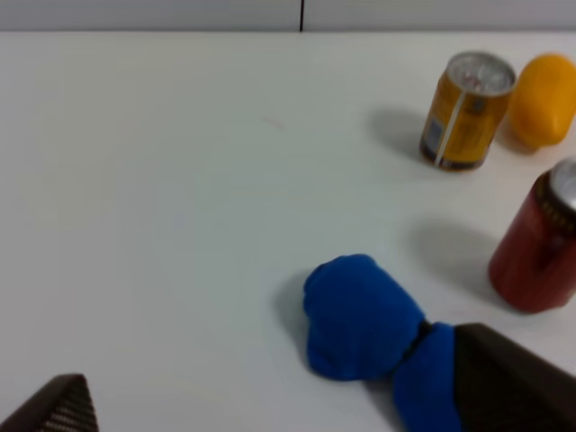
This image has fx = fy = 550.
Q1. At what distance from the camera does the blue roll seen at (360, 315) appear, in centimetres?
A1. 37.5 cm

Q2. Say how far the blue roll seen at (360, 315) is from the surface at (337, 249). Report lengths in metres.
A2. 0.106 m

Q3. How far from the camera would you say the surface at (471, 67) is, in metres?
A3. 0.502 m

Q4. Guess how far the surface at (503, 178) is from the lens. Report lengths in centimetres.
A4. 53.9 cm

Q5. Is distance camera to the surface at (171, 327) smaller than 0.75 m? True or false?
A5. true

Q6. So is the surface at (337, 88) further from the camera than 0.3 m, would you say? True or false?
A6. true

